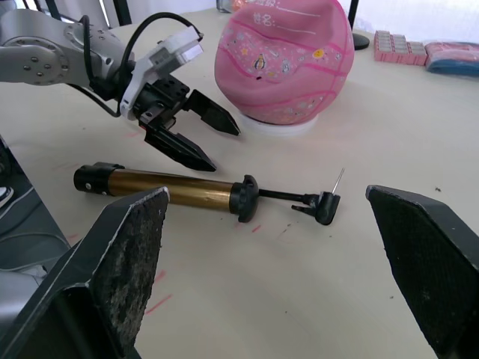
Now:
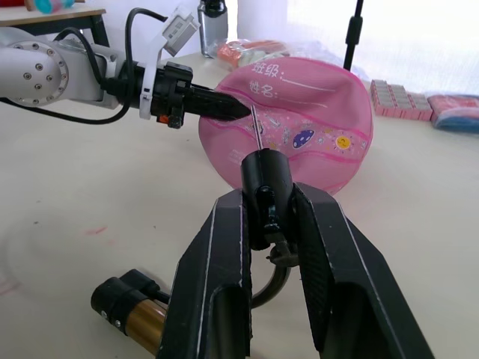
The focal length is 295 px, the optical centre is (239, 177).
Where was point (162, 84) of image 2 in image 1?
moved
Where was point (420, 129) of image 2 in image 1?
[413, 72]
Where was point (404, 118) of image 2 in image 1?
[400, 63]
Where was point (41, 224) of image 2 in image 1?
[86, 128]
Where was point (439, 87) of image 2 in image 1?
[441, 37]
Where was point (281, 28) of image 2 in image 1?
out of view
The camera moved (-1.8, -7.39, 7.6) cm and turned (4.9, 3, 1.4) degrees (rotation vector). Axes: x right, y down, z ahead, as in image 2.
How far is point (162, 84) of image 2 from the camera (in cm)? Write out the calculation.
In image 1: it moved, so can't triangulate
Estimated depth: about 27.7 cm
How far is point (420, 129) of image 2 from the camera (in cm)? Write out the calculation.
In image 1: (413, 72)
Lens distortion: small
Corrected for the turn = (413, 72) rotated by (-4.9, -3, -1.4) degrees = (386, 98)
Shift in x = 386 - 420 = -34 px
Pixels from centre = 386 - 239 = 147 px
Depth = (focal length * move right - pixels from centre * move ahead) / shift = (295 * (-1.8) - 147 * 7.6) / (-34) = (-531 - 1117.2) / (-34) = -1648.2 / (-34) = 48.5 cm
